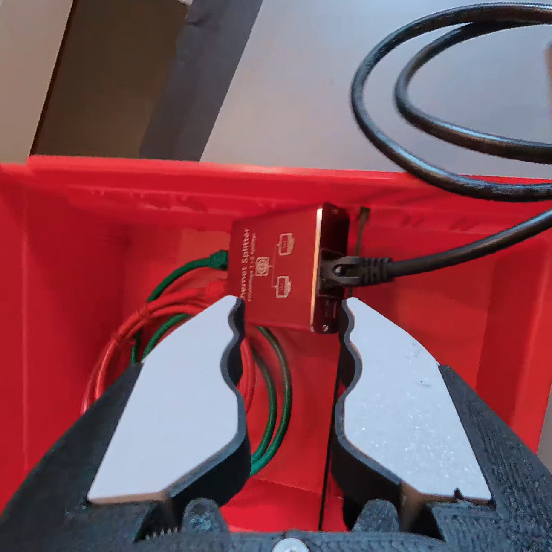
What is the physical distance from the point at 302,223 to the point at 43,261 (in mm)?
160

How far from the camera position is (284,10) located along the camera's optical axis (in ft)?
0.828

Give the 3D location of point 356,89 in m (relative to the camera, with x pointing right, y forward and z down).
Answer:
(0.034, 0.153, -0.074)

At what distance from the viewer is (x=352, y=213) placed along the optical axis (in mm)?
169

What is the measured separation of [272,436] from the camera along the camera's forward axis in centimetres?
23.1

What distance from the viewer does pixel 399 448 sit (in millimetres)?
65

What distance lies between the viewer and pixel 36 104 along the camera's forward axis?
11.85 inches

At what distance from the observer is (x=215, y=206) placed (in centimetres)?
19.3

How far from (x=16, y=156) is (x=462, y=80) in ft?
1.092

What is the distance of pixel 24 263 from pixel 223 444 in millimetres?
192

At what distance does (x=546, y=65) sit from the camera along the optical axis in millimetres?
211

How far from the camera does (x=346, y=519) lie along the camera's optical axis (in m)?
0.204

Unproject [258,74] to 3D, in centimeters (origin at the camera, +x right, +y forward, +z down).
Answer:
(-1.0, 25.6, -13.1)

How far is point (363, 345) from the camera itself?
0.317 ft

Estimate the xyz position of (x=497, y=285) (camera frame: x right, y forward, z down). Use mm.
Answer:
(137, 206, 8)
